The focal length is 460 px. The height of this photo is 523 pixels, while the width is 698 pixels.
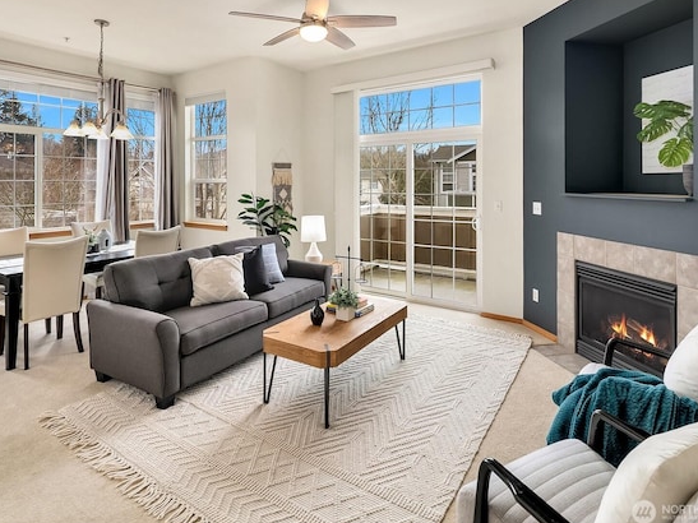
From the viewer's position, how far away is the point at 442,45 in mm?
4960

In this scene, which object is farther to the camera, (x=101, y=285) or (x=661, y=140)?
(x=101, y=285)

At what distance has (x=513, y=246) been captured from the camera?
4.76 meters

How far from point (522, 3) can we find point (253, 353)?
365 centimetres

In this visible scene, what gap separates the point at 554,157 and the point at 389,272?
2.38m

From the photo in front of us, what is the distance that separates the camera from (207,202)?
20.7 feet

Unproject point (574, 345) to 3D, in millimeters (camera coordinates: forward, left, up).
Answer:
(3964, -1907, -706)

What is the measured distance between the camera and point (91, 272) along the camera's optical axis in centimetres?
416

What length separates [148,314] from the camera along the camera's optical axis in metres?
2.93

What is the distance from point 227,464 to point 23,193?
4490 mm

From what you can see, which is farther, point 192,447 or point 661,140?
point 661,140

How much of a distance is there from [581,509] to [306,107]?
18.3 ft

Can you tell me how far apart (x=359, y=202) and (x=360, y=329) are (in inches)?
121

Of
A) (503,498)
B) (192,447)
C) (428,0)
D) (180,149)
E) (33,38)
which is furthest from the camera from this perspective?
(180,149)

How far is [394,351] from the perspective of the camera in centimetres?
384

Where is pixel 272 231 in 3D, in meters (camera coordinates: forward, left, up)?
(5.48, 0.91, 0.36)

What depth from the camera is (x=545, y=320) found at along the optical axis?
4.39 meters

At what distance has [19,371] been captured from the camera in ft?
11.2

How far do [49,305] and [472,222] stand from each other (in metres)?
4.05

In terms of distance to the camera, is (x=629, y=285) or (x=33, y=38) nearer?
(x=629, y=285)

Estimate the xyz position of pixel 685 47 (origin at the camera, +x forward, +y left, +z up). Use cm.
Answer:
(345, -247, 157)

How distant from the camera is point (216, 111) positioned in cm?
608

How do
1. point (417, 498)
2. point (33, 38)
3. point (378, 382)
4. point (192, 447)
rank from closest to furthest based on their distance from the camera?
point (417, 498), point (192, 447), point (378, 382), point (33, 38)
